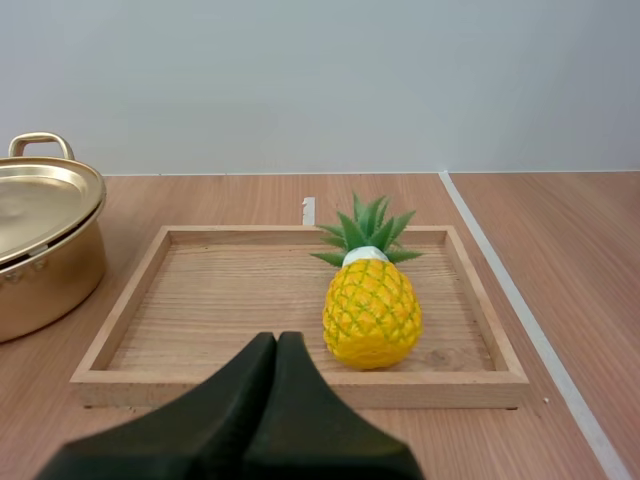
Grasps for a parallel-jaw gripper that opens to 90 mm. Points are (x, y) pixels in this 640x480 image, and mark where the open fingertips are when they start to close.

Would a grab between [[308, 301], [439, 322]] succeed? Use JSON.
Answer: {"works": true}

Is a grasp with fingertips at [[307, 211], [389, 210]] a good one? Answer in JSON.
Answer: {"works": false, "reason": "slips"}

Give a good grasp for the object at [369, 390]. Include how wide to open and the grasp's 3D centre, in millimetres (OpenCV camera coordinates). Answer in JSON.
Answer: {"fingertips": [[314, 278], [414, 272]], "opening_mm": 71, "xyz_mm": [30, 22, 275]}

